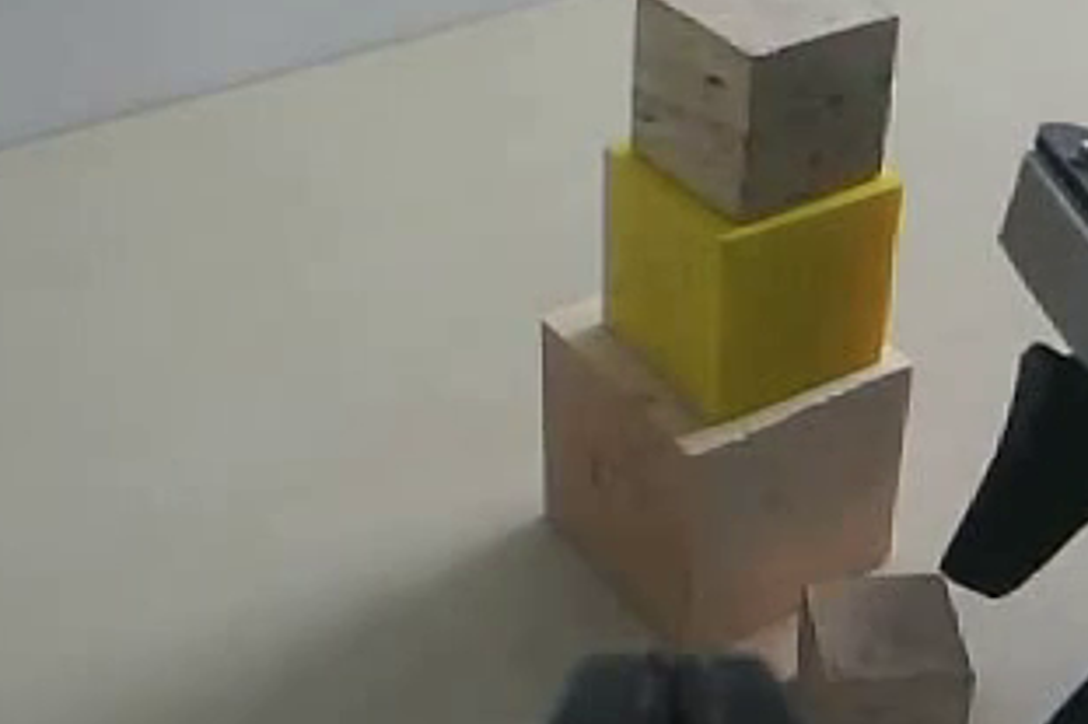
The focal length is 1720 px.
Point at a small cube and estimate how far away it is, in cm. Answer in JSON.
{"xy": [764, 61], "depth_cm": 42.1}
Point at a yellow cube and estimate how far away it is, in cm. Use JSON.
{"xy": [750, 313], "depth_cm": 46.0}
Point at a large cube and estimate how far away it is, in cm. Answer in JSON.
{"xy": [711, 522], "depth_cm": 48.1}
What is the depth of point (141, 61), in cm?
76.1
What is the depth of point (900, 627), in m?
0.469
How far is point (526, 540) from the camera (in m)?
0.550
